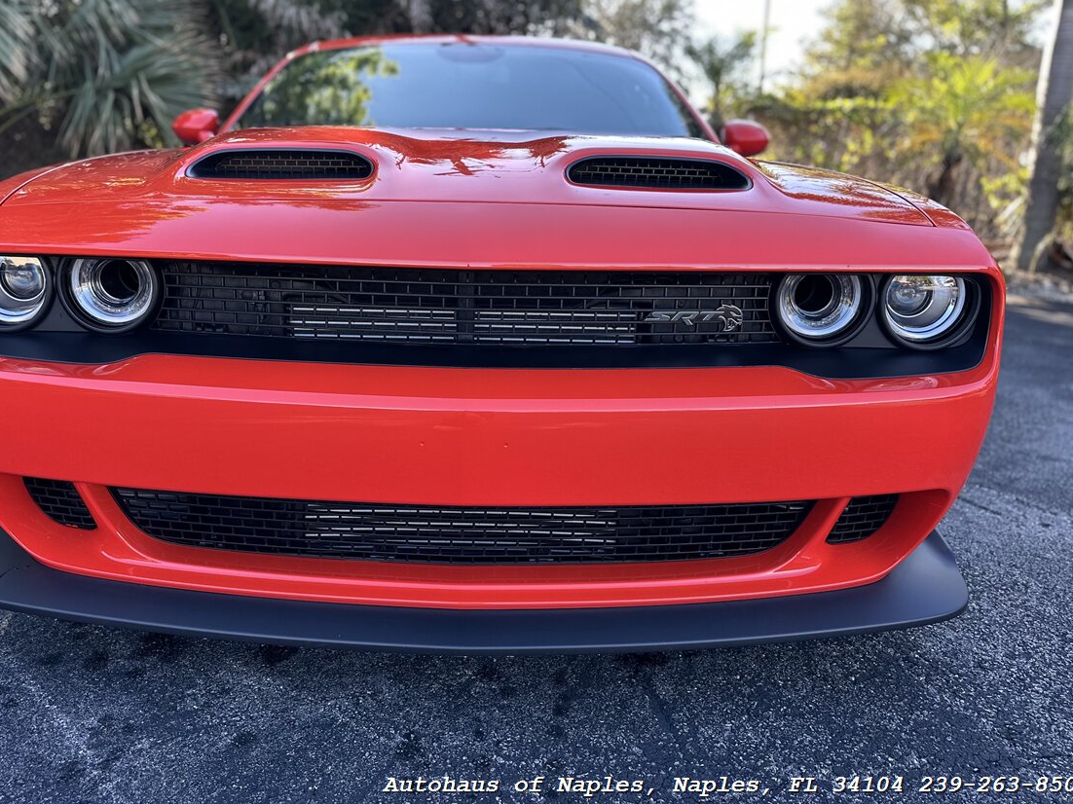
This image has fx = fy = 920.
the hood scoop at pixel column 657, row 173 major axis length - 0.35 m.
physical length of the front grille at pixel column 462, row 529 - 1.18 m.
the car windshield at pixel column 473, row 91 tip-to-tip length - 1.27 m.
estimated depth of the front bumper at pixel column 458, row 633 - 1.51 m.
